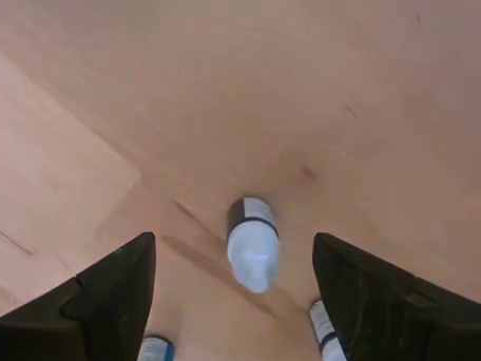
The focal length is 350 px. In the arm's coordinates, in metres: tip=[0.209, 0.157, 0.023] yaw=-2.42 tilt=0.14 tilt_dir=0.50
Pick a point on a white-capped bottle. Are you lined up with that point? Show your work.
White-capped bottle: pixel (252, 242)
Spot straight below the gripper: (247, 237)
Error right in the image ≈ 0.002 m
Error up in the image ≈ -0.001 m
Image right, in the arm's axes = (cos(yaw), sin(yaw)) = (cos(-2.42), sin(-2.42)) = (-0.751, -0.661)
Image up, in the arm's axes = (-sin(yaw), cos(yaw)) = (0.661, -0.751)
Move = error right · image right + error up · image up = 0.002 · (-0.751, -0.661) + (-0.001) · (0.661, -0.751) = (-0.002, -0.001) m
Target = tip + move = (0.209, 0.157) + (-0.002, -0.001) = (0.207, 0.156) m
Length of the move = √((-0.002)² + (-0.001)²) = 0.002 m
Lined up (within 0.02 m)? 0.002 < 0.02, so yes
